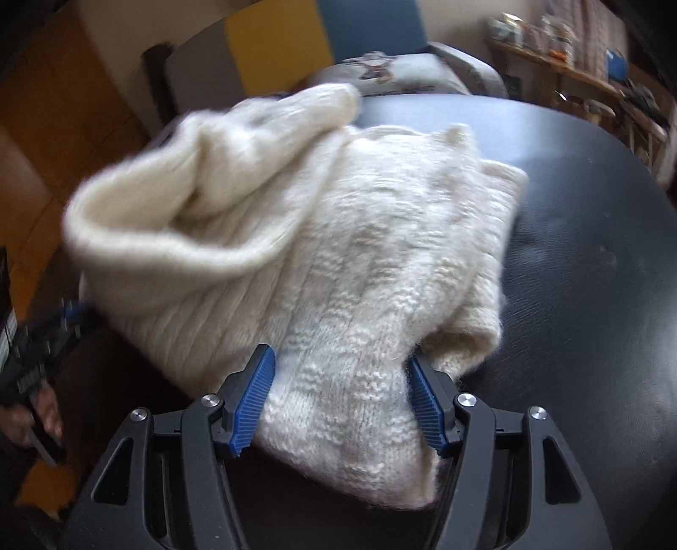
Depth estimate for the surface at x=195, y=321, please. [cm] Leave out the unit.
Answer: 11.5
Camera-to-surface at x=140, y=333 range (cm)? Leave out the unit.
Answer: 11.6
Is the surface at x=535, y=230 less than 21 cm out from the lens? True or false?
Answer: true
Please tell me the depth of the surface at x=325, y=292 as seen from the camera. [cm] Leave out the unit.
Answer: 11.2
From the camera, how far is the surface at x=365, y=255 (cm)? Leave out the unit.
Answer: 11.1
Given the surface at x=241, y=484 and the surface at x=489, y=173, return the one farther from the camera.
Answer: surface at x=489, y=173
